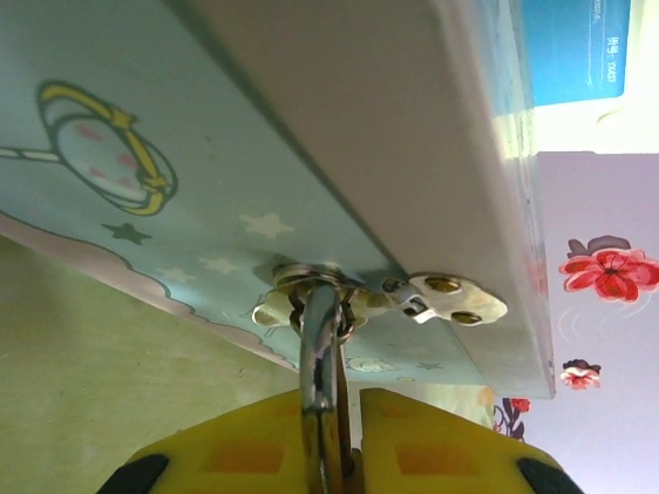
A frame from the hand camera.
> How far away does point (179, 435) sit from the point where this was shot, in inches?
about 2.8 in
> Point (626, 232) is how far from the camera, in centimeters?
about 59.4 cm
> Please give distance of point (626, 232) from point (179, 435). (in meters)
about 0.668 m
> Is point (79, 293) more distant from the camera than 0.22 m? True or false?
false
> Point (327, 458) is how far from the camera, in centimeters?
about 6.4 cm
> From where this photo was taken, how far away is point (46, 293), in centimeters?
about 8.8 cm
